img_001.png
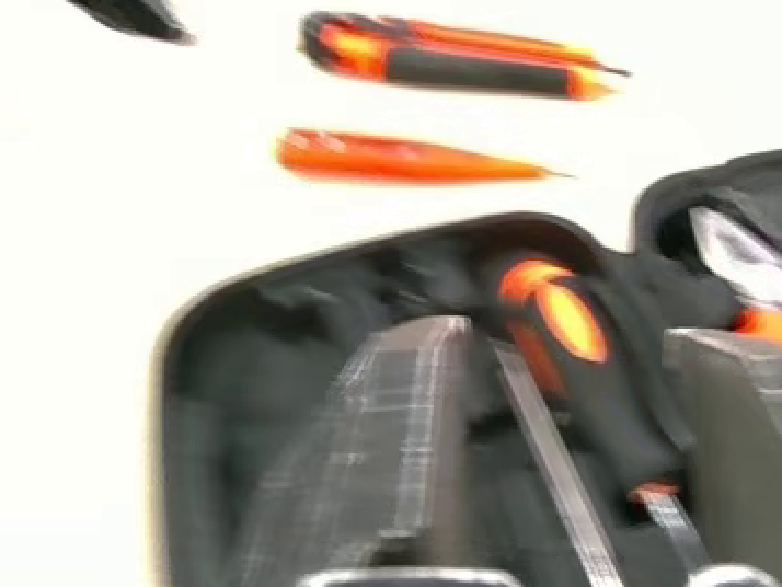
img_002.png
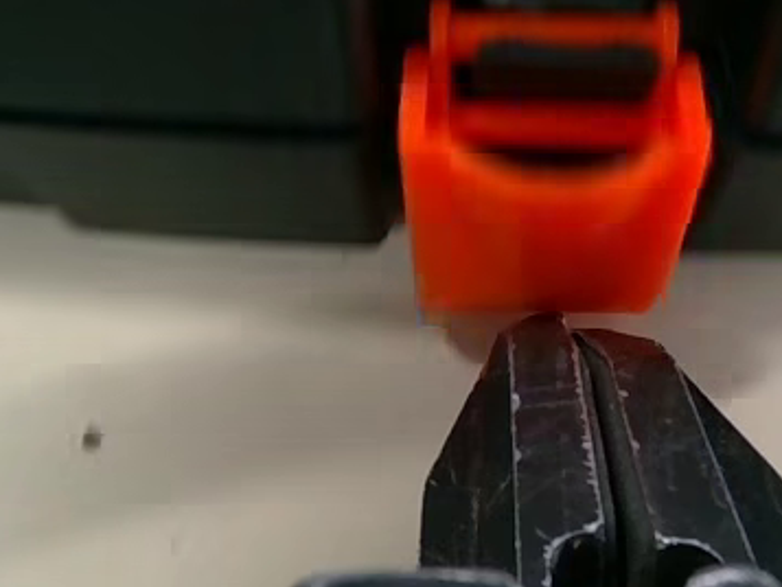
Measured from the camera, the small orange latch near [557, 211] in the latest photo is 7 cm away.
